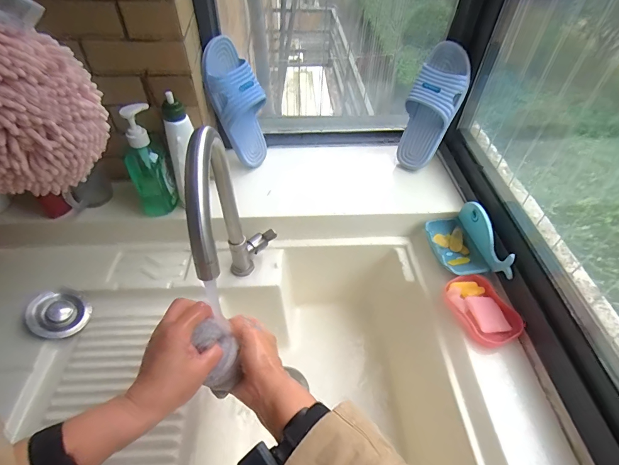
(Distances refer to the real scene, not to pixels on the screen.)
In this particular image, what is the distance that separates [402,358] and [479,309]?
0.850 ft

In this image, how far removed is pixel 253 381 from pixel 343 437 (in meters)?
0.120

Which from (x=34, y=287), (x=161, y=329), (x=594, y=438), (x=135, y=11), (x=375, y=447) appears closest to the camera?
(x=375, y=447)

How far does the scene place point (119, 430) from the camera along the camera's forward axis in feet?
1.044

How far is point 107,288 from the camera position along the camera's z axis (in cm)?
60.2

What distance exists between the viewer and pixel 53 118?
33.8 cm

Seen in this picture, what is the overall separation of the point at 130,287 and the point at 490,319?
23.17 inches

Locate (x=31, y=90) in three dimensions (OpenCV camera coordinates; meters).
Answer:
(-0.249, -0.127, 0.317)

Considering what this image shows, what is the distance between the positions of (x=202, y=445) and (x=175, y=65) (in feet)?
1.909

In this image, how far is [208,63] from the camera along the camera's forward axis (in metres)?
0.617

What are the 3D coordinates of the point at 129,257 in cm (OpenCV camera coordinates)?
(-32.7, 4.5, 64.4)

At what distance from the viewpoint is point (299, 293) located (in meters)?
0.770

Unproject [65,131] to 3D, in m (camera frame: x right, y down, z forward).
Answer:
(-0.245, -0.101, 0.355)

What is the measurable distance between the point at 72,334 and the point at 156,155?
313 millimetres

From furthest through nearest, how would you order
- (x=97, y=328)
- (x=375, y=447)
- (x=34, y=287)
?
(x=34, y=287)
(x=97, y=328)
(x=375, y=447)

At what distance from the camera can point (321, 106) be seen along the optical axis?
254.3 cm

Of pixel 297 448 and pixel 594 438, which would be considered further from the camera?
pixel 594 438

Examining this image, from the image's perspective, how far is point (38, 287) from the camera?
628 mm

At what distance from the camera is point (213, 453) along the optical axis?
0.564 metres

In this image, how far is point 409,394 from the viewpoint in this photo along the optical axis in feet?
2.388

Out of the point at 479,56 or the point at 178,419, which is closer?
the point at 178,419

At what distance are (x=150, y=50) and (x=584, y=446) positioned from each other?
786 mm
